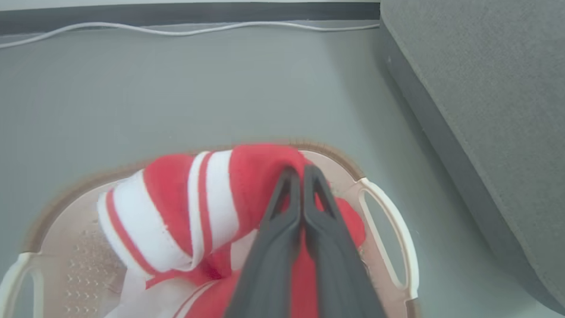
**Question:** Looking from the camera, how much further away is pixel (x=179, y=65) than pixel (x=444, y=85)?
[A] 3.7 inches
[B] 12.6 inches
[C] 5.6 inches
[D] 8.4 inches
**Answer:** C

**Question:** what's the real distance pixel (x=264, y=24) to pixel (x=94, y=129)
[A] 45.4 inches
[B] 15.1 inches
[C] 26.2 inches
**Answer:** B

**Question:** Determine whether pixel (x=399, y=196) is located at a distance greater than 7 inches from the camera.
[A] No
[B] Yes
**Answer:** B

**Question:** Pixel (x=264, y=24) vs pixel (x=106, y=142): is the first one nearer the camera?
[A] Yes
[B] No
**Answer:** B

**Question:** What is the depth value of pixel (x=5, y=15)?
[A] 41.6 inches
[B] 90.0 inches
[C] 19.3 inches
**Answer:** C

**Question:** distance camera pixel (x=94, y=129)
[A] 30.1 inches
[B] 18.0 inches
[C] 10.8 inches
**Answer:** B

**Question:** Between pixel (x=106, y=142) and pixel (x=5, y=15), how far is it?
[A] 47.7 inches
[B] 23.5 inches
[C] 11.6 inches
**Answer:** C

